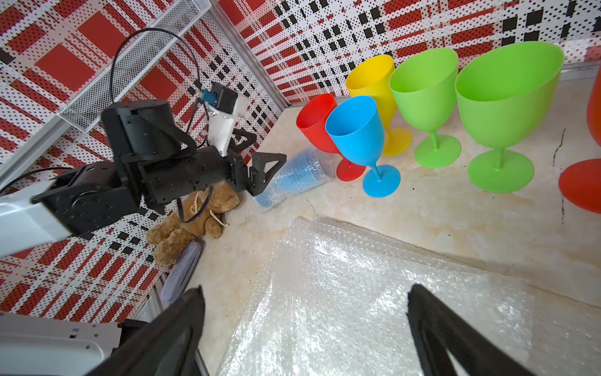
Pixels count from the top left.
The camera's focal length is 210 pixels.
Would cropping away the right half of this picture keep the bright green plastic stemmed goblet at (505,85) in view?
A) yes
B) no
B)
Which half of the frame is the worse place to drop a tool that must not touch the bright green plastic stemmed goblet at (505,85), left or right?
A) left
B) right
B)
Would it be wrong to say the gripper is to the left of the blue goblet at (362,137) in the wrist camera image?
A) no
B) yes
A)
